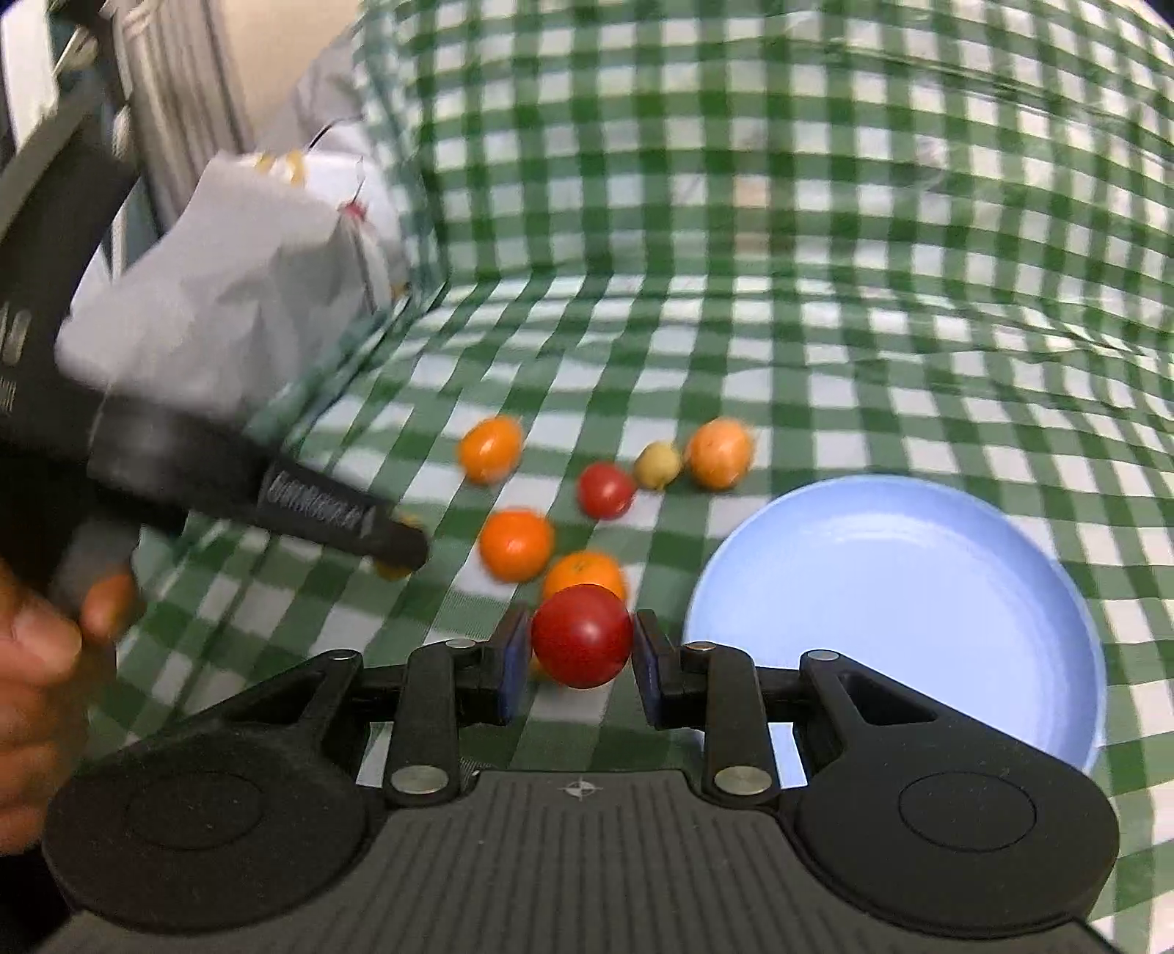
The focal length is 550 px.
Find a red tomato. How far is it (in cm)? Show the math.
Pixel: (580, 634)
Edge pixels: (555, 594), (612, 679)
Size in pixels = √((612 - 555)² + (679 - 594)²) = 102 px
True size ≈ 2.5 cm
Depth = focal length · true size / size in pixels = 550 · 2.5 / 102 = 13.5 cm
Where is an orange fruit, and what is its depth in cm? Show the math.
Pixel: (515, 541)
Edge pixels: (498, 579), (532, 511)
Size in pixels = √((532 - 498)² + (579 - 511)²) = 76 px
True size ≈ 3.8 cm
Depth = focal length · true size / size in pixels = 550 · 3.8 / 76 = 27.5 cm
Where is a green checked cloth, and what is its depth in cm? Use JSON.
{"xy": [874, 233], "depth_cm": 43.9}
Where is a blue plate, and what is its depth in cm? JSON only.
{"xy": [902, 574], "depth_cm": 23.4}
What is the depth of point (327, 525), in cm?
13.1
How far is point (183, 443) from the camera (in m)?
0.093
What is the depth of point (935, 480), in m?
0.280
